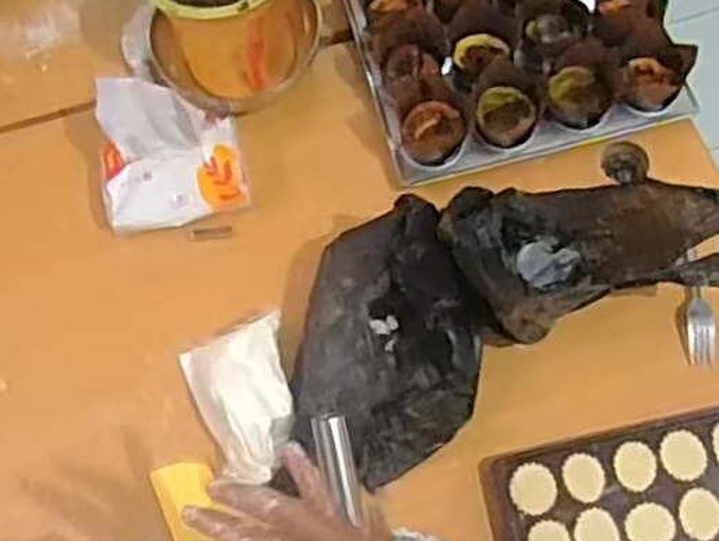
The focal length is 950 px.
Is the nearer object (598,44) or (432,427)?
(432,427)

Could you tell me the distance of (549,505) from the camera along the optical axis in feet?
2.65

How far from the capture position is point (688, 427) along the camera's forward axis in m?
0.82

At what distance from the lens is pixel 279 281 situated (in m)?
0.90

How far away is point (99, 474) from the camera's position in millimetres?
852

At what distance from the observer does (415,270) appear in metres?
0.78

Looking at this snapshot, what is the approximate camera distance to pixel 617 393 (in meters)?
0.86

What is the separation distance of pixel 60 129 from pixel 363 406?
0.45m

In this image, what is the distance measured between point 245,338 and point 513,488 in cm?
26.3

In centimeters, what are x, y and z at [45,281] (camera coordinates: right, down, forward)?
(-29.6, 0.9, 92.0)

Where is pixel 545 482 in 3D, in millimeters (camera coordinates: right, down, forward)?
(159, 180, 812)

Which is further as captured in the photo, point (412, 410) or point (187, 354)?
point (187, 354)

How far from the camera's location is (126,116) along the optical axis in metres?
0.87

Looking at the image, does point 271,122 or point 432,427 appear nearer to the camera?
point 432,427

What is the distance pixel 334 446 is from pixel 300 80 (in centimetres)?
41.4

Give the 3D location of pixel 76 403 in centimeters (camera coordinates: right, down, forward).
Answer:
(-25.1, 11.7, 87.3)

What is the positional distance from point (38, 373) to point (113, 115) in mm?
242

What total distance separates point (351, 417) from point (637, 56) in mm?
461

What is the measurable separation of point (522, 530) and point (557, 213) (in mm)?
282

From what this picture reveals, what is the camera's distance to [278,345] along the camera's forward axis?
2.768 feet

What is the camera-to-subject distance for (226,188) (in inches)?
35.82
